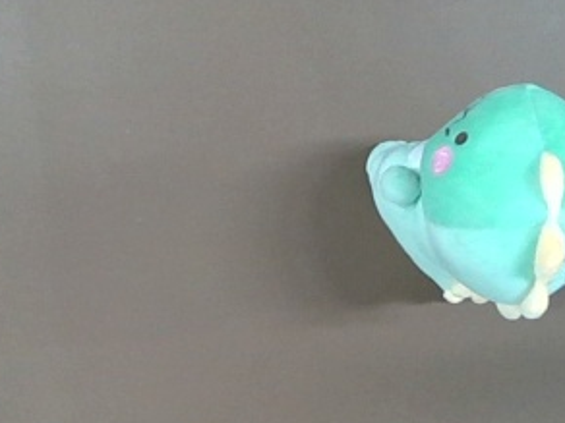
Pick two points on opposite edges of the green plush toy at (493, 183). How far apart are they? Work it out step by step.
True size ≈ 11.8 cm
Edges: (461, 113), (549, 302)
Apparent size = √((549 − 461)² + (302 − 113)²) = 208 px
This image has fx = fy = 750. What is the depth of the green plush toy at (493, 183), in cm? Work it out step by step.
Depth = focal length × true size / apparent size = 750 × 11.8 / 208 = 42.5 cm
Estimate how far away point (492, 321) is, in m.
0.591
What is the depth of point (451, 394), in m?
0.601
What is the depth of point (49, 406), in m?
0.617
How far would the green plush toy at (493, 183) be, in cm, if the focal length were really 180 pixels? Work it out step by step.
Depth = focal length × true size / apparent size = 180 × 11.8 / 208 = 10.2 cm
